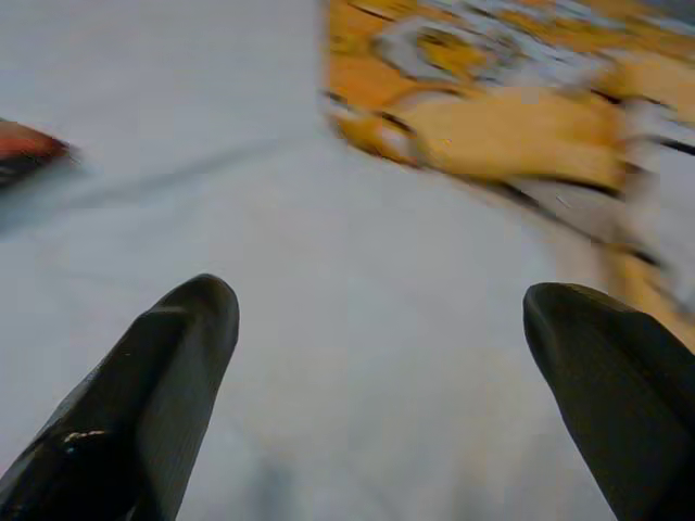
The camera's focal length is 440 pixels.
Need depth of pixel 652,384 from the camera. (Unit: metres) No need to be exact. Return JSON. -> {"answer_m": 0.06}
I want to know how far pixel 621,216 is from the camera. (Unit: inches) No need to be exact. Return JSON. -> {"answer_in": 11}
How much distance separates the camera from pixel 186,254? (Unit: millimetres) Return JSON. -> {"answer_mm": 247}
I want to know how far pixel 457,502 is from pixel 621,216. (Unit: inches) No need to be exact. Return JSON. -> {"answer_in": 8}
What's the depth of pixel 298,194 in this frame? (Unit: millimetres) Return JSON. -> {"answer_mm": 298}
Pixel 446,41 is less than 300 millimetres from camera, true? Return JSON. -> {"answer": false}
